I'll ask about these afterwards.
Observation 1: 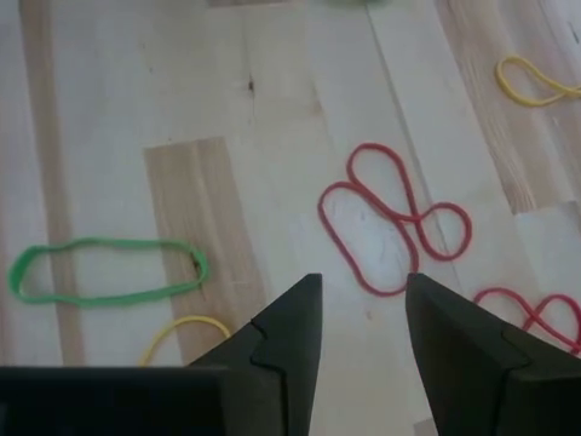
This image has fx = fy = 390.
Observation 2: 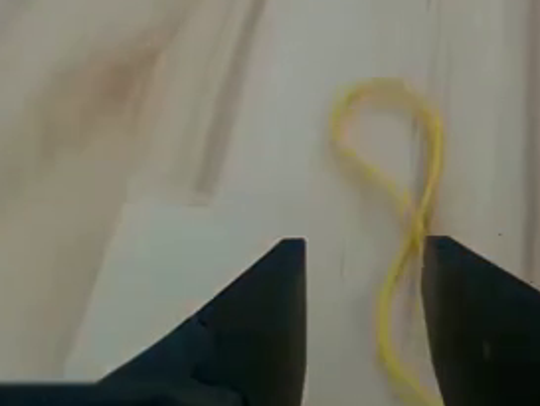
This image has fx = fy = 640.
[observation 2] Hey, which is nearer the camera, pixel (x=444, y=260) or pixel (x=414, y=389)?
pixel (x=444, y=260)
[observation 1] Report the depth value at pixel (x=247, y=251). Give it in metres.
0.18
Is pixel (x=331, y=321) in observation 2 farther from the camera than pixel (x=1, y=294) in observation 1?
no
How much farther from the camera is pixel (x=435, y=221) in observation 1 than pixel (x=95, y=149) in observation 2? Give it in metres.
0.03
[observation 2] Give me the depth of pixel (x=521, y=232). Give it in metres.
0.15
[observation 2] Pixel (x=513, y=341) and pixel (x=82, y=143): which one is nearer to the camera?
pixel (x=513, y=341)
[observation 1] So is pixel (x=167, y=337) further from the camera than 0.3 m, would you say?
no
